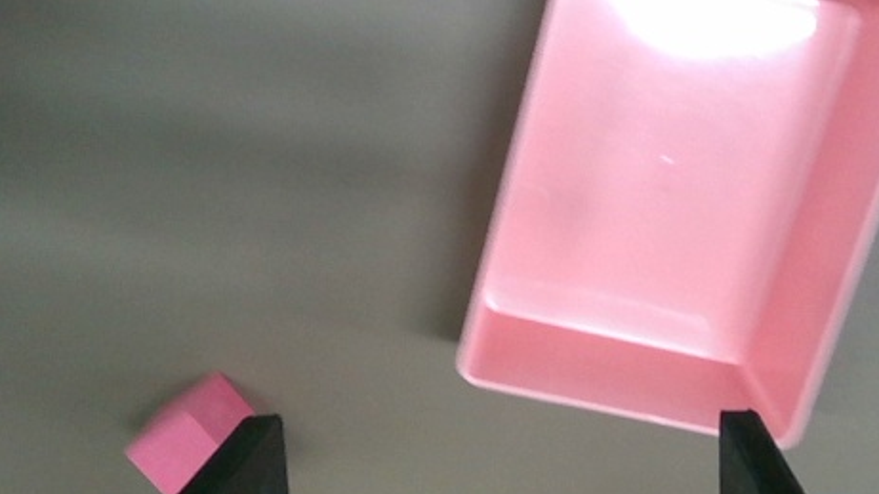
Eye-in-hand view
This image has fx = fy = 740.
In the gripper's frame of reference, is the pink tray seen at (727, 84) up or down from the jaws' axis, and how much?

66 millimetres up

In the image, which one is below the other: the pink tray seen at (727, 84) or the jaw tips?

the jaw tips

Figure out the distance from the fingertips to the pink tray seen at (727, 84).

430 millimetres

